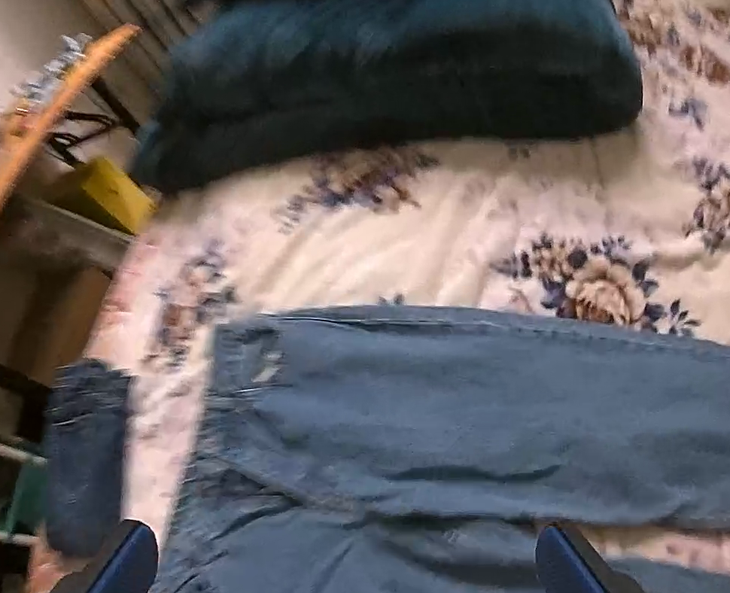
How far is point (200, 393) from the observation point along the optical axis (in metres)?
0.528

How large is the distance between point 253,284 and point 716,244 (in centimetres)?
57.1

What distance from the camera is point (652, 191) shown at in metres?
0.485

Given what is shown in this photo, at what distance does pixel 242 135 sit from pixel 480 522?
602 millimetres

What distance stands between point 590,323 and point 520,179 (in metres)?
0.209

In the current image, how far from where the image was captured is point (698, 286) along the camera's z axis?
41.4cm

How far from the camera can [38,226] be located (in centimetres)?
104.7

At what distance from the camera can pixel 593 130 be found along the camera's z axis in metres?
0.521

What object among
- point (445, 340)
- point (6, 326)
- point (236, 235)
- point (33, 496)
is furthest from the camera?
point (6, 326)

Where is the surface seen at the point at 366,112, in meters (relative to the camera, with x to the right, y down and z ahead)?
(0.004, -0.247, 0.587)

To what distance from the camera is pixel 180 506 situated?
45.7cm

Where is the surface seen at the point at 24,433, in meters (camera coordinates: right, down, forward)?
(-1.135, 0.399, 1.191)

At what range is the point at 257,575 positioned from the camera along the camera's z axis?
0.389 metres

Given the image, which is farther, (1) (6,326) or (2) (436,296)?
(1) (6,326)

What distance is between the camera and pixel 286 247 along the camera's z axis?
23.14 inches

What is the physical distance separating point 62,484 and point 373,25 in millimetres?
724

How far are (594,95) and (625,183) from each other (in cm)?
11.4

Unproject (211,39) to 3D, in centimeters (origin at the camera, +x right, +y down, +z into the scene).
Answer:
(-22.0, -40.0, 60.0)

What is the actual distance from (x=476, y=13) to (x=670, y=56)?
1.407ft

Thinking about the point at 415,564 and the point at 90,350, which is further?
the point at 90,350

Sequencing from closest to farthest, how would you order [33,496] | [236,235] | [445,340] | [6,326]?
[445,340] < [236,235] < [33,496] < [6,326]

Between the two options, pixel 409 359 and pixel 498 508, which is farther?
pixel 409 359

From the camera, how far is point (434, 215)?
551 mm
